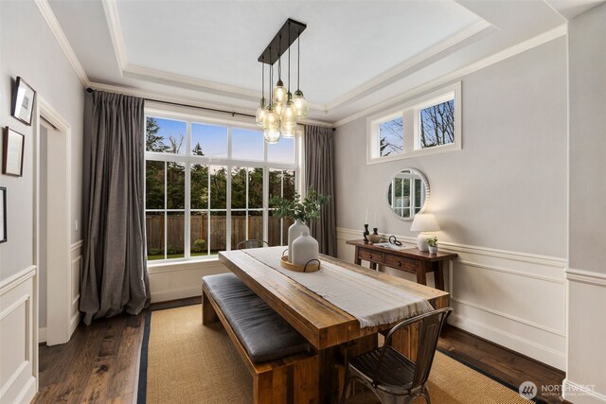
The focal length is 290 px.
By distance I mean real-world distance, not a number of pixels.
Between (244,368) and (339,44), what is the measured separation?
9.73 feet

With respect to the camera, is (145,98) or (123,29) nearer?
(123,29)

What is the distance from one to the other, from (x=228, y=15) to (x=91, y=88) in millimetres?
2023

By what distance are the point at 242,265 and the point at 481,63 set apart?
297cm

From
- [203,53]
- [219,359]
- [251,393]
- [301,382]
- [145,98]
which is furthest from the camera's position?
[145,98]

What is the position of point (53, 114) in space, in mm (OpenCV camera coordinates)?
(-1964, -693, 2275)

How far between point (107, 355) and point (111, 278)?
1.02m

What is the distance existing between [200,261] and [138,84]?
2.33 meters

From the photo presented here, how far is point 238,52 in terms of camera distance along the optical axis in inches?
114

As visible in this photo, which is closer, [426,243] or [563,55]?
[563,55]

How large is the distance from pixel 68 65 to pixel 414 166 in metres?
3.71

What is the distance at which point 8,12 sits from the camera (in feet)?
5.10

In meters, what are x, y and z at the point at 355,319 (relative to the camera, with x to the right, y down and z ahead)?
(0.27, 0.60, 1.47)

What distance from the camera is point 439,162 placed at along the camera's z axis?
10.6ft

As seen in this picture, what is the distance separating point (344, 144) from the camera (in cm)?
477

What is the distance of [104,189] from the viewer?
330cm

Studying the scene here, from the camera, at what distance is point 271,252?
309 centimetres

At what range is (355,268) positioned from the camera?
2.48 m

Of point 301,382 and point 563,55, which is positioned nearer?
point 301,382

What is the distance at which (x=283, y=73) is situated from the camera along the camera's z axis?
3.36 metres

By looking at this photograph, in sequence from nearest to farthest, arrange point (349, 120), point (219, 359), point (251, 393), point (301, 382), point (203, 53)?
point (301, 382) < point (251, 393) < point (219, 359) < point (203, 53) < point (349, 120)

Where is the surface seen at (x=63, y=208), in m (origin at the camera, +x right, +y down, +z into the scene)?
(-2.22, 0.06, 2.68)

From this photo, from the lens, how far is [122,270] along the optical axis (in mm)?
3311
